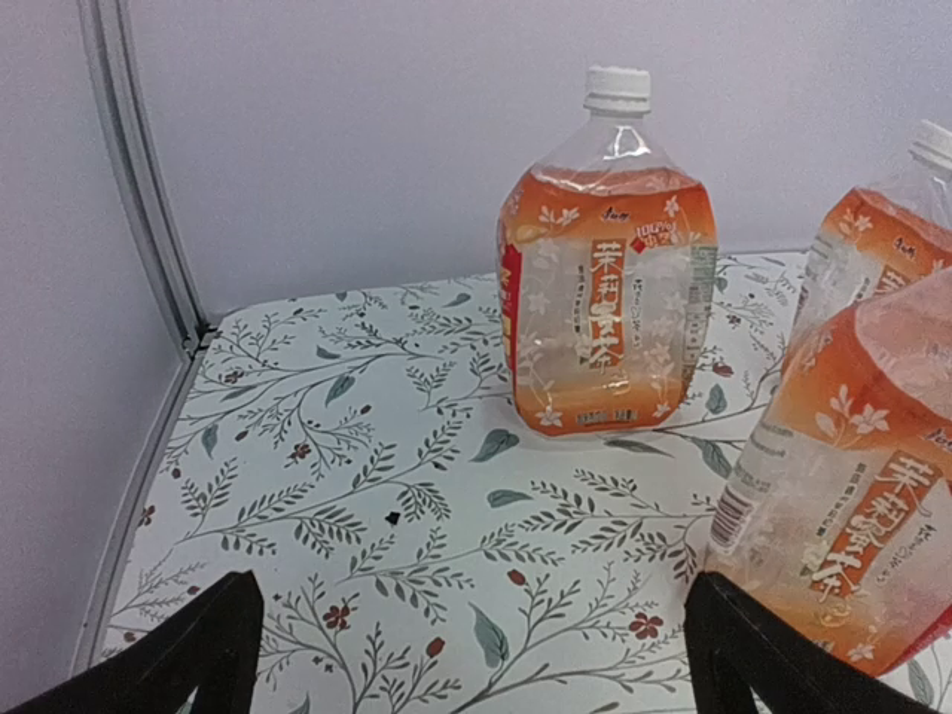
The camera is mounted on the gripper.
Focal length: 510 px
Scanning this photo from top to bottom, which of the bottle located at (606, 237) or the white cap located at (619, 89) do you reach last? Answer in JSON.
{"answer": "the bottle"}
If this photo were rotated 180 degrees, would the white cap located at (619, 89) end up left of centre? Answer in JSON.
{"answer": "yes"}
From the camera's view, which way should the gripper move to reach the bottle located at (606, 237): right or left? Answer in JSON.
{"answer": "right"}
